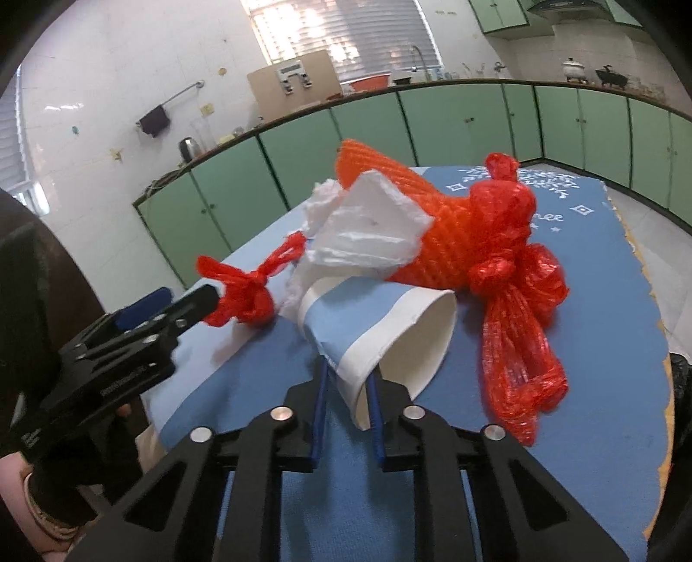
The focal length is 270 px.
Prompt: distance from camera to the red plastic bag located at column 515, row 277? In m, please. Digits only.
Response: 0.13

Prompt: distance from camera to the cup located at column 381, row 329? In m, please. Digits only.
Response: 0.11

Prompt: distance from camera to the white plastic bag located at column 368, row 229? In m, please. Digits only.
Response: 0.14

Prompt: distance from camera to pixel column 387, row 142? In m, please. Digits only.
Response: 1.44

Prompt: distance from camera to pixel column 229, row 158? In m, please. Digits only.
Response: 1.28

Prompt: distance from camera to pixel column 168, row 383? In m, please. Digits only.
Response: 0.21

